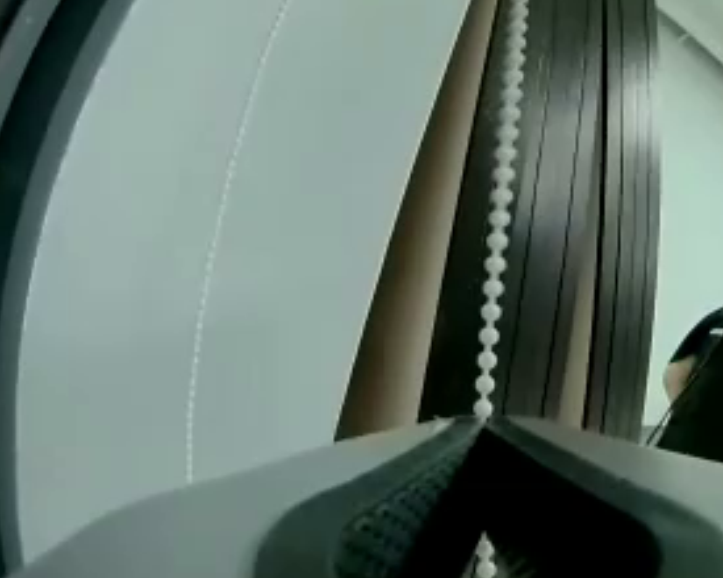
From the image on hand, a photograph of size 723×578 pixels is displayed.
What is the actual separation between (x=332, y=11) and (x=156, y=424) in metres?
0.329

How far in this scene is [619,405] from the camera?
532 mm

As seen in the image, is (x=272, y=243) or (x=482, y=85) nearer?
(x=272, y=243)

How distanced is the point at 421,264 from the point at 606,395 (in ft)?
1.313

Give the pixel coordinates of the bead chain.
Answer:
(500,169)

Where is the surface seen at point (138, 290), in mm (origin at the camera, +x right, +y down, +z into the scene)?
(-155, 4, 274)

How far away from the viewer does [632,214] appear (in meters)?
0.503

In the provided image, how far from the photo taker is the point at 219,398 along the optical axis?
29.1cm

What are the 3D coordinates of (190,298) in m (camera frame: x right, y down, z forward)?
(-0.118, 0.008, 0.280)

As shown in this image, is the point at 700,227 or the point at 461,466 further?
the point at 700,227

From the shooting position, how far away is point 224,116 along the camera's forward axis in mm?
267

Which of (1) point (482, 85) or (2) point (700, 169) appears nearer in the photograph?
(1) point (482, 85)

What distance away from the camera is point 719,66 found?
151.3 centimetres

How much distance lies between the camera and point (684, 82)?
4.950ft

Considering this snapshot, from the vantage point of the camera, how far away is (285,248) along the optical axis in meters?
0.285

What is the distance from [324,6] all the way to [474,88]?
0.162 metres

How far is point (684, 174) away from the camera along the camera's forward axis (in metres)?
1.566

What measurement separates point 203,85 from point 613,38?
60.5 cm
